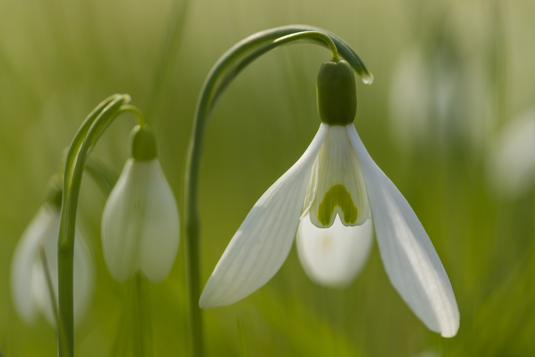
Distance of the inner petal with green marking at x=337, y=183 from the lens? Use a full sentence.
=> Along the camera's viewing axis, the inner petal with green marking at x=337, y=183 is 0.081 metres out.
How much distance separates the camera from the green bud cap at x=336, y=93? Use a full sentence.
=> The green bud cap at x=336, y=93 sits 0.079 metres from the camera.
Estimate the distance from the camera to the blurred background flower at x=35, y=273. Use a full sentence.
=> The blurred background flower at x=35, y=273 has a depth from the camera of 0.104 metres.
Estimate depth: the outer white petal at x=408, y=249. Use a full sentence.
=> The image puts the outer white petal at x=408, y=249 at a depth of 0.072 metres.
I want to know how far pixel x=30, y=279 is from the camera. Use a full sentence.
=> Pixel x=30, y=279 appears at a camera distance of 0.103 metres.
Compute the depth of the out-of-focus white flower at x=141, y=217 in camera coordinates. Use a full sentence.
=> The estimated depth of the out-of-focus white flower at x=141, y=217 from the camera is 0.088 metres.
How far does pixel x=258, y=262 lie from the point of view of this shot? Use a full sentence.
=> As far as I can tell, pixel x=258, y=262 is 0.074 metres from the camera.
